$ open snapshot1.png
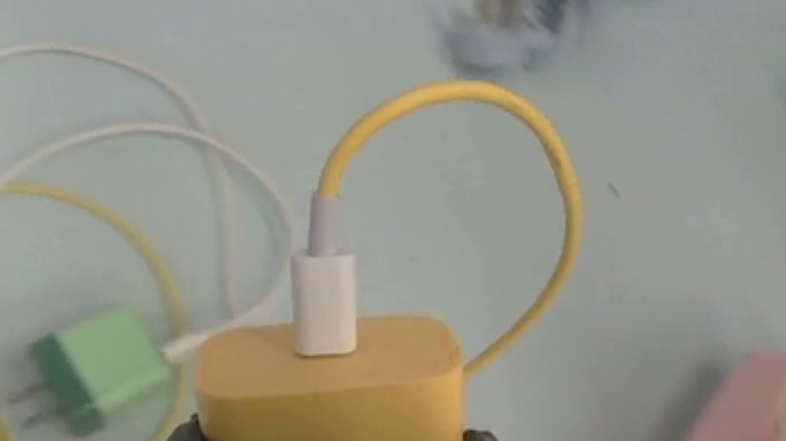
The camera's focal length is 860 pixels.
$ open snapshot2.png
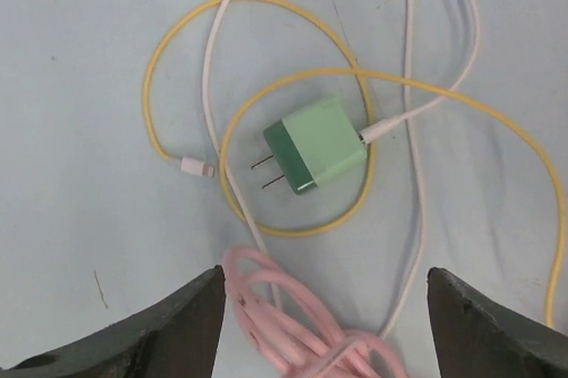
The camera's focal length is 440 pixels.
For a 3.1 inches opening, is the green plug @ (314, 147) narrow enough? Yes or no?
Yes.
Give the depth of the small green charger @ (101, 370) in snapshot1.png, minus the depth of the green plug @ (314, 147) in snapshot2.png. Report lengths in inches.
4.3 inches.
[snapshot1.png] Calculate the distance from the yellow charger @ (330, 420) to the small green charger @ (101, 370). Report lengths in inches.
9.2 inches.
